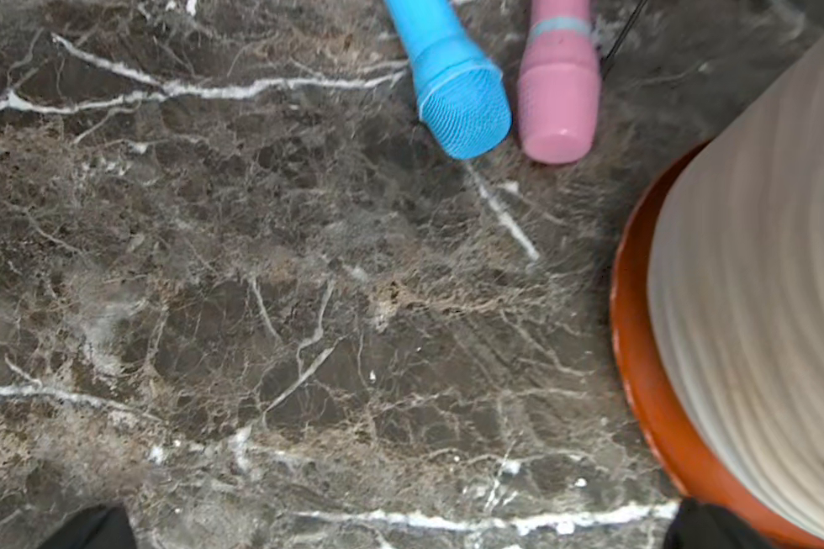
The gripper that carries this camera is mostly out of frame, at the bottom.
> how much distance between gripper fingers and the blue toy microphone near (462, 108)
approx 9.0 in
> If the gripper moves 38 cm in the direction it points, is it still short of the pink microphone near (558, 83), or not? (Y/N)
N
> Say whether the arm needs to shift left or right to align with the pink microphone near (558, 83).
Right, that's it.
